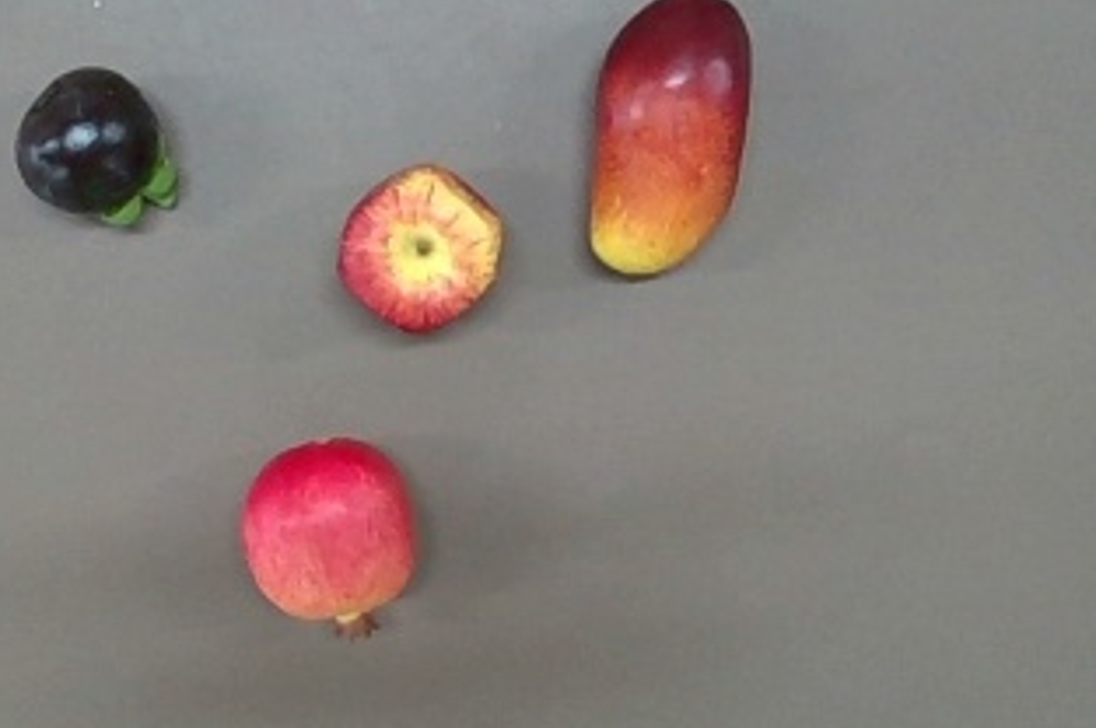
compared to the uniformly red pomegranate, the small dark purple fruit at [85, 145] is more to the left in this shot.
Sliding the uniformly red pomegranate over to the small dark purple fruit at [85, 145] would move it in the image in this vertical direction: up.
